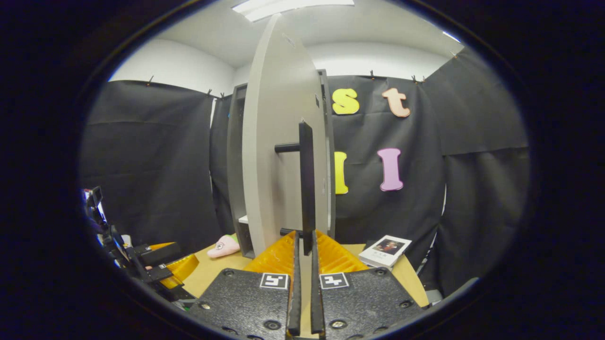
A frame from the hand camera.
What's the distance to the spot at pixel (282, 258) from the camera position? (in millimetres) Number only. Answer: 93
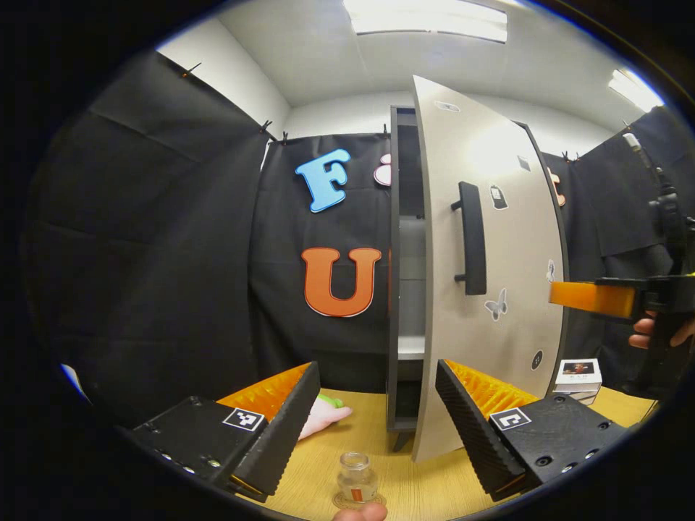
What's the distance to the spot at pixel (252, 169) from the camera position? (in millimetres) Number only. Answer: 899
